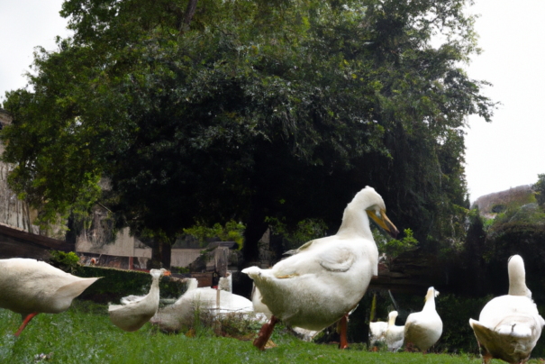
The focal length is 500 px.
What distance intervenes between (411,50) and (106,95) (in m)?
10.9

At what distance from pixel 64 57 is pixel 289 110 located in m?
9.07

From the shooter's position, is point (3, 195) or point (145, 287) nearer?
point (145, 287)

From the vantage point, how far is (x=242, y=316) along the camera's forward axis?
10.6 meters

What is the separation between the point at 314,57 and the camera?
56.2 feet

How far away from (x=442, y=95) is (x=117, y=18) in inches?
468

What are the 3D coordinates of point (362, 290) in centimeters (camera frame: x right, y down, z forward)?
(108, 130, 601)

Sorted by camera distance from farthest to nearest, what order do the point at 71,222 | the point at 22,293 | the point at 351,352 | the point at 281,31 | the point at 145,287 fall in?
1. the point at 71,222
2. the point at 281,31
3. the point at 145,287
4. the point at 351,352
5. the point at 22,293

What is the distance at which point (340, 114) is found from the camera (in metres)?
16.2

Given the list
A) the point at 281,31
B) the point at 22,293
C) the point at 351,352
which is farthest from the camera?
the point at 281,31

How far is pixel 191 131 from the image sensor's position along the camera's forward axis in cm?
1522

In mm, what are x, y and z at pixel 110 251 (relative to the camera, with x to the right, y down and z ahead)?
(-10926, 4704, 33781)

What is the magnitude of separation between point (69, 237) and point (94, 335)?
29159 mm

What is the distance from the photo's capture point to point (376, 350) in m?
12.4

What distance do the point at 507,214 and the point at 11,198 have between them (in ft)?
63.2

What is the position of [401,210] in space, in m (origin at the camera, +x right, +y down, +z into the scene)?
(4.48, 0.99, 17.44)

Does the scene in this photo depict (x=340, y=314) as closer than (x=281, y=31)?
Yes

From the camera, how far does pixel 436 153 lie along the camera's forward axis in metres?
18.3

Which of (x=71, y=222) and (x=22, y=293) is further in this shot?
(x=71, y=222)

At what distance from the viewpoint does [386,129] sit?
16.7m

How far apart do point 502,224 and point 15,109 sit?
17705 mm

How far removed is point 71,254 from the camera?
16516 mm

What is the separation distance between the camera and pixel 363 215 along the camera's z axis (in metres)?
6.53
